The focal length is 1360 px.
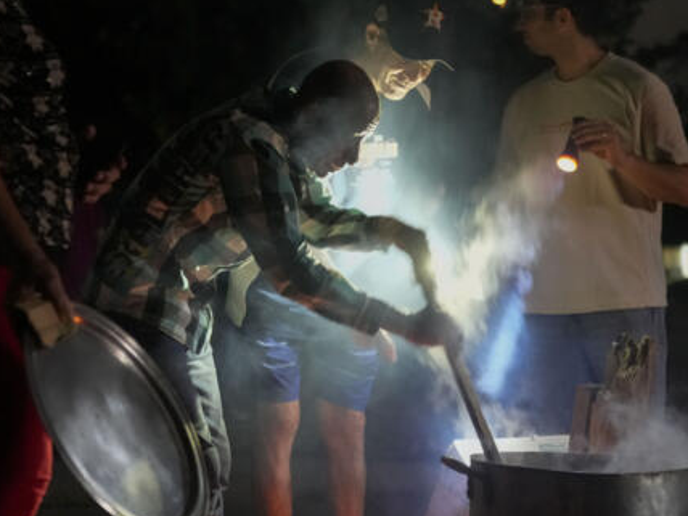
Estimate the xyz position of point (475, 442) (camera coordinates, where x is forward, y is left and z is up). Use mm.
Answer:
(4480, -434, -613)

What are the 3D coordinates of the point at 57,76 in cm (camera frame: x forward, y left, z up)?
(314, 64, 41)

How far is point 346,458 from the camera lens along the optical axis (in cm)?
477

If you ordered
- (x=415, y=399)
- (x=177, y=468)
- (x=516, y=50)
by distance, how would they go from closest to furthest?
(x=177, y=468) < (x=415, y=399) < (x=516, y=50)

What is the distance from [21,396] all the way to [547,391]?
2470 millimetres

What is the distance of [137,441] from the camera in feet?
10.6

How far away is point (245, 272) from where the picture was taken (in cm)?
432

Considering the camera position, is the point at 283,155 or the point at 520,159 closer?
the point at 283,155

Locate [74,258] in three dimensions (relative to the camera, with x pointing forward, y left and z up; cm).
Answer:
(1003, 194, 0)

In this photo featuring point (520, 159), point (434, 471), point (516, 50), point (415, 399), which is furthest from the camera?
point (516, 50)

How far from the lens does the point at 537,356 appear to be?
493 centimetres

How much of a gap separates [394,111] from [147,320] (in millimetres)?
2109

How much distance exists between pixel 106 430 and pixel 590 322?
2181mm

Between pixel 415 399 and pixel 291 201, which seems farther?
pixel 415 399

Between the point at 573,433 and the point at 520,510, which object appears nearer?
the point at 520,510

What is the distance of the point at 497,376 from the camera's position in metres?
5.40

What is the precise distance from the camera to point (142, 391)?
3155mm

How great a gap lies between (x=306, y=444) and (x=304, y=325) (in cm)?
620

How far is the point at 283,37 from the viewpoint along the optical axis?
13793 millimetres

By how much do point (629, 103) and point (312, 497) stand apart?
400 cm

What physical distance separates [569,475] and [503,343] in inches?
74.8

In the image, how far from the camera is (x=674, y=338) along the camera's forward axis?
98.1 feet

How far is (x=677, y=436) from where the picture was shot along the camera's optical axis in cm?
412
